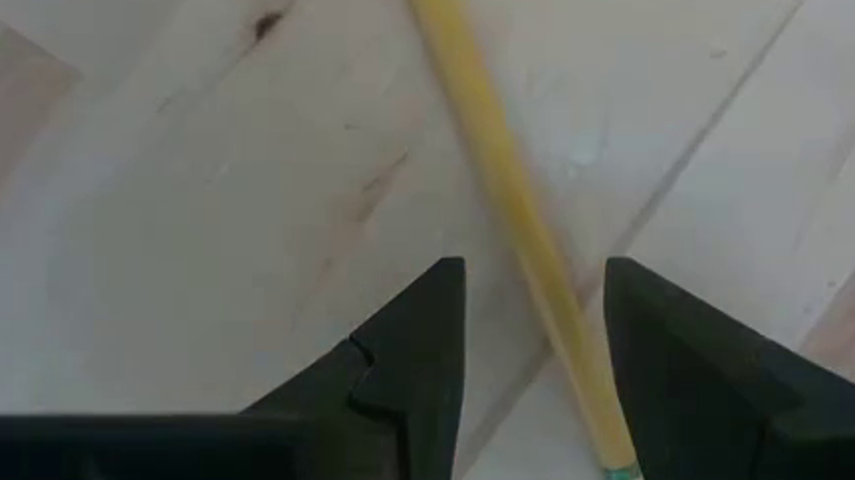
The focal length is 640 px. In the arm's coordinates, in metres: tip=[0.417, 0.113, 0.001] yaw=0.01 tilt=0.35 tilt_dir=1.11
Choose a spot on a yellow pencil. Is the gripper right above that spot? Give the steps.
Yellow pencil: at (471, 110)
Going straight down, the gripper lands at: (520, 269)
Offset right in the image ~ -0.010 m
Offset up in the image ~ 0.029 m
Image right, in the arm's axes = (cos(yaw), sin(yaw)) = (cos(0.01), sin(0.01)) = (1.000, 0.010)
Image up, in the arm's axes = (-sin(yaw), cos(yaw)) = (-0.010, 1.000)
Move = offset right * image right + offset up * image up = -0.010 * (1.000, 0.010) + 0.029 * (-0.010, 1.000) = (-0.010, 0.029) m
Goal = tip + move = (0.417, 0.113) + (-0.010, 0.029) = (0.407, 0.142) m
Distance to move = sqrt((-0.010)**2 + 0.029**2) = 0.031 m
Lined up (within 0.02 m)? 0.031 >= 0.02, so no
